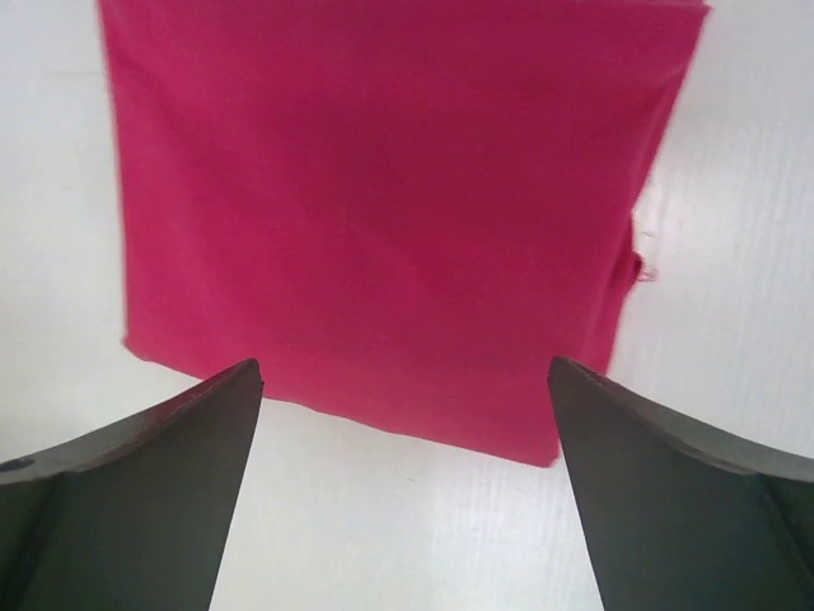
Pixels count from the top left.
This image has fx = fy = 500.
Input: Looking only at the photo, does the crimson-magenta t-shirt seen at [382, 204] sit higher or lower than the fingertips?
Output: Higher.
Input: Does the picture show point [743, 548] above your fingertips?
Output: No.
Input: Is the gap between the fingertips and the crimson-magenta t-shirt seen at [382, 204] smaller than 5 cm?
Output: No.
